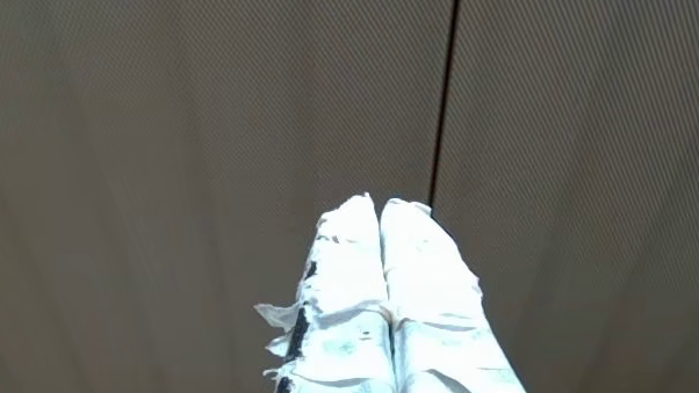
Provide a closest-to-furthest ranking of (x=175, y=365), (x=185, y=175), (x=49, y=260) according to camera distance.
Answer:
(x=185, y=175) → (x=49, y=260) → (x=175, y=365)

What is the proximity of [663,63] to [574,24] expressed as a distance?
4.0cm

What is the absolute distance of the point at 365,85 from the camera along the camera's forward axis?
0.957 feet

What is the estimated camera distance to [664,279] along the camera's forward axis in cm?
37.8

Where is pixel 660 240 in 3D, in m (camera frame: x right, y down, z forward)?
(0.144, 0.021, 0.357)

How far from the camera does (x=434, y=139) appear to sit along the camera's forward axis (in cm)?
31.2

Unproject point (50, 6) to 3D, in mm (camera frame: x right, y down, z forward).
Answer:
(-105, -66, 267)

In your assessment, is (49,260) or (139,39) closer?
(139,39)

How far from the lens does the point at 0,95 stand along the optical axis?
0.294 metres

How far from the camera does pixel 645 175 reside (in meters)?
0.328

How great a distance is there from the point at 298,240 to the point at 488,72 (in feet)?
0.398

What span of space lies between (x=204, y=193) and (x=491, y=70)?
132 millimetres

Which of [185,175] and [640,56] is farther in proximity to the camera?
[185,175]

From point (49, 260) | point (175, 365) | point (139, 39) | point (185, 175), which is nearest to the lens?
point (139, 39)

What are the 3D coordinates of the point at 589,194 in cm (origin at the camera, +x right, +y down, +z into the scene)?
(10.4, 0.0, 33.5)

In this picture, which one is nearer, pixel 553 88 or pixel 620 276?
pixel 553 88

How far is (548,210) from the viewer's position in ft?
1.119

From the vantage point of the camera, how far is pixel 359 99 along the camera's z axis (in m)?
0.296

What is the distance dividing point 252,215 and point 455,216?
9.3 cm

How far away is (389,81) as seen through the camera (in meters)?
0.291

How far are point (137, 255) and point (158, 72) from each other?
0.357 feet

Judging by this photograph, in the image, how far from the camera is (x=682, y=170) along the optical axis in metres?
0.326
